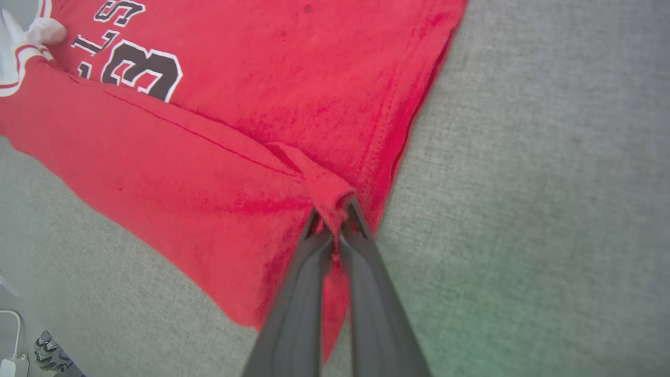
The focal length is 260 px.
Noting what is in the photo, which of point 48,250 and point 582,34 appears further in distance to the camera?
point 48,250

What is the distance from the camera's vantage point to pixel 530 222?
0.294ft

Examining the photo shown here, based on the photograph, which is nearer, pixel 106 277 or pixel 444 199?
pixel 444 199

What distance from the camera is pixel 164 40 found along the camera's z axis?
0.554 ft

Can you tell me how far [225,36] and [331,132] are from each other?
9.5 cm

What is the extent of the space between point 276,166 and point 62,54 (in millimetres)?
265

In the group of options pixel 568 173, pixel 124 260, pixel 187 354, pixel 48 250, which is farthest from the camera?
pixel 48 250

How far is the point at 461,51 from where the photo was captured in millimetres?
109

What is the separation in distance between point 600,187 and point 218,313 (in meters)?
0.166

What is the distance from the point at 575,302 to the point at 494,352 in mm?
32

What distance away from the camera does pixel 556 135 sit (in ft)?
0.304

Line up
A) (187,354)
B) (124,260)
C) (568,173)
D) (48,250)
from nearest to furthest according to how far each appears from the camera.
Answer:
(568,173) → (187,354) → (124,260) → (48,250)

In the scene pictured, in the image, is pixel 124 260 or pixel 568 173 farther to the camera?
pixel 124 260

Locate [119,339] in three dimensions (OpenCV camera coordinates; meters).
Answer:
(-0.128, 0.094, 0.147)

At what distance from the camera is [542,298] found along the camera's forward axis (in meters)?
0.084

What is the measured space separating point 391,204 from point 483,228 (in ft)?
0.114

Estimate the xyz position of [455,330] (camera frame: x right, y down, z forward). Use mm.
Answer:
(45, 53, 91)

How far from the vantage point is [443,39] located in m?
0.109

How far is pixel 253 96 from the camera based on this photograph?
0.133m

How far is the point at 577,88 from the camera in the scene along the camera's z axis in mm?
94

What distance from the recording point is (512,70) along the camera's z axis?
0.102 m

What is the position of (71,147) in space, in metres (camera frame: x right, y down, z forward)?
(-0.184, -0.026, 0.174)
